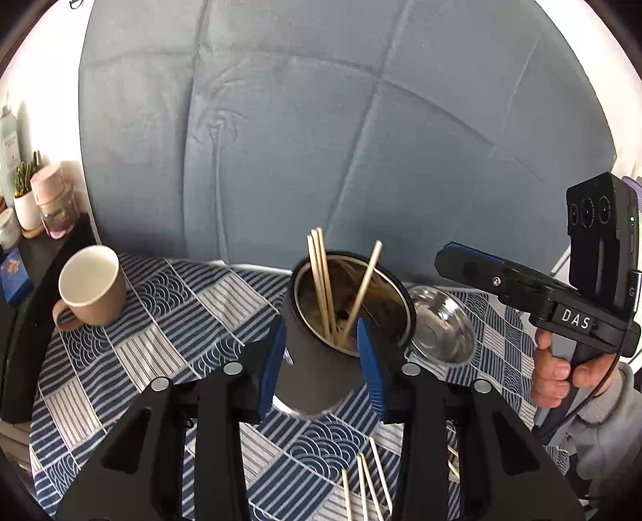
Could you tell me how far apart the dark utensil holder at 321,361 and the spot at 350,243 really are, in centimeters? 23.5 cm
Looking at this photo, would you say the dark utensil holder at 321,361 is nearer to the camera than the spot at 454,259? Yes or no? No
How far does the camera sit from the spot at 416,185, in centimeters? 30.7 cm
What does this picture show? A black gripper with blue-edged jaws reaches over a patterned tabletop holding a metal container with wooden sticks, loose sticks, a small metal bowl and a beige mug, while a hand grips another black device on the right.
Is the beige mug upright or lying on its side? The beige mug is standing upright.
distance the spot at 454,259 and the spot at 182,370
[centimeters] 29.2 cm
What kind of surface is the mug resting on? It is resting on a blue and white patterned cloth with a patchwork of squares.
